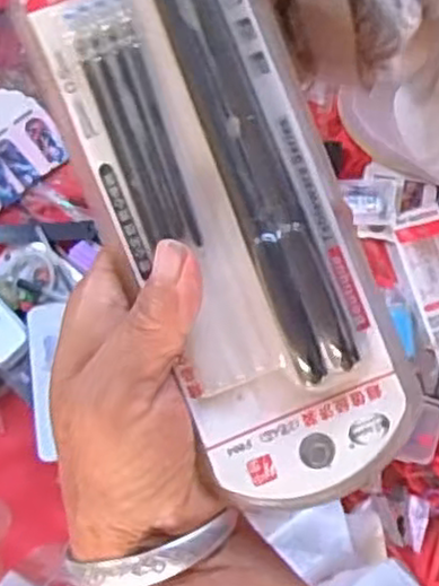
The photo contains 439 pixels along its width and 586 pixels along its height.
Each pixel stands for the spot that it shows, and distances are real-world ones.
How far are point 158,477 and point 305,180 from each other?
0.10 meters

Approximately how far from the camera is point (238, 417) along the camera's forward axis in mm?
261

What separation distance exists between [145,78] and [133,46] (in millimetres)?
10

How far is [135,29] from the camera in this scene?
9.80 inches

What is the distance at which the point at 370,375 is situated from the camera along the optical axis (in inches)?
10.10

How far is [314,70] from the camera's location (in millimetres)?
307

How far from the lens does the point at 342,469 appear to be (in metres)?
0.26

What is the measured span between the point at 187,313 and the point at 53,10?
0.11 m

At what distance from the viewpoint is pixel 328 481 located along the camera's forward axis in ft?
0.85

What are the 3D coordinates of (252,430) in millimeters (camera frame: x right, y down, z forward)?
(12, 45, 261)

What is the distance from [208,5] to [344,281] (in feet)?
0.33

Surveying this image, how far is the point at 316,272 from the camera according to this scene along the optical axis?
250 millimetres

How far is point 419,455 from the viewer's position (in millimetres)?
695

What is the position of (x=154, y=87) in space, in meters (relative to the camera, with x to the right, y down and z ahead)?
(-0.021, -0.067, 0.251)

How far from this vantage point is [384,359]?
0.26 metres

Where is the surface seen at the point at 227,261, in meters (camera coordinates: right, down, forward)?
(0.003, -0.011, 0.258)
